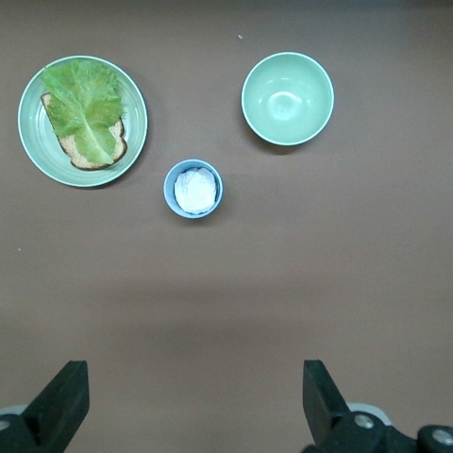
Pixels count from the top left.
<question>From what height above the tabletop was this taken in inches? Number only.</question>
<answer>23.5</answer>
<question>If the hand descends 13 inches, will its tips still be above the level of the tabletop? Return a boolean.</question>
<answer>true</answer>
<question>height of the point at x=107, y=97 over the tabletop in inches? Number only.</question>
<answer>1.5</answer>
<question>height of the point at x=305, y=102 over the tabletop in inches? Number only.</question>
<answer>0.7</answer>
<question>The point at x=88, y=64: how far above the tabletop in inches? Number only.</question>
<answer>1.2</answer>
